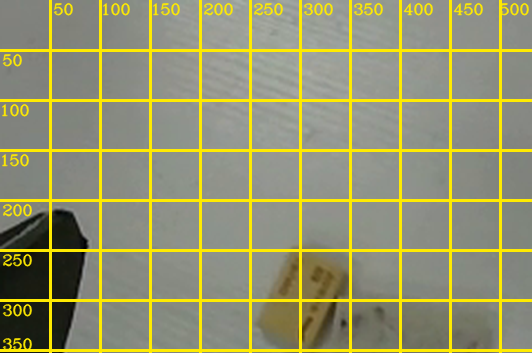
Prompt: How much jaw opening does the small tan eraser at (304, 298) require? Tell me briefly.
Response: The small tan eraser at (304, 298): about 0.023 m.

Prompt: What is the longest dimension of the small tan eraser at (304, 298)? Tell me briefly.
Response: About 0.035 m, I think.

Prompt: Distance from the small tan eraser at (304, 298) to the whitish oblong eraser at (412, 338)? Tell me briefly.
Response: Around 0.041 m.

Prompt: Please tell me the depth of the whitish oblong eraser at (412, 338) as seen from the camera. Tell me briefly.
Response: It's roughly 0.311 m from the lens.

